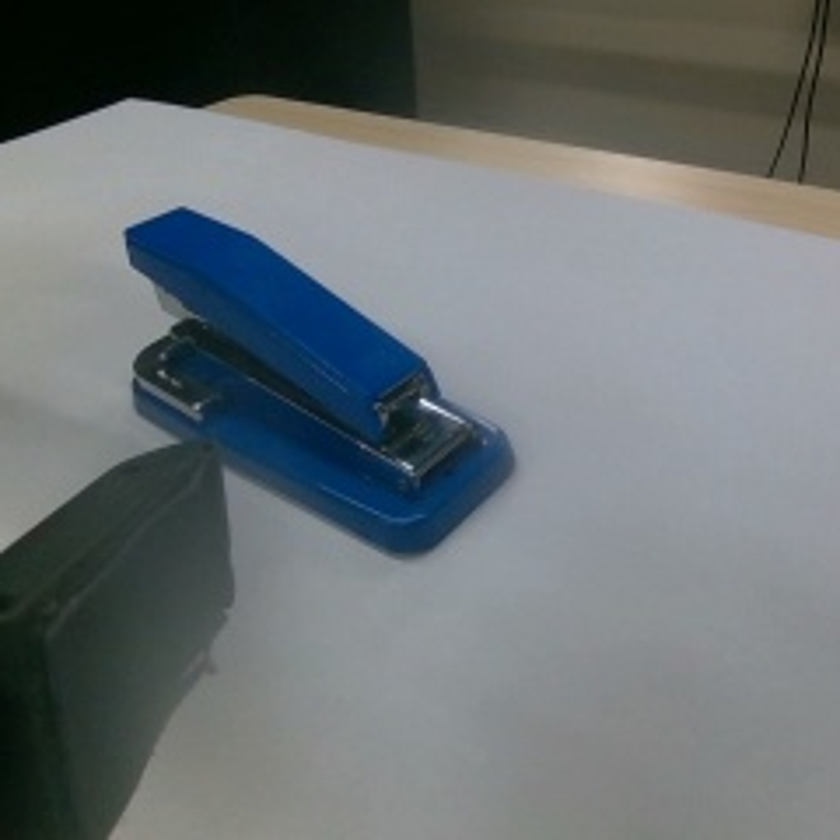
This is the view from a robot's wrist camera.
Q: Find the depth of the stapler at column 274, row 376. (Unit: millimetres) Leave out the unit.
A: 224
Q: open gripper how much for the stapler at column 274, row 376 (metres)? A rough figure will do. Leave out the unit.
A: 0.06
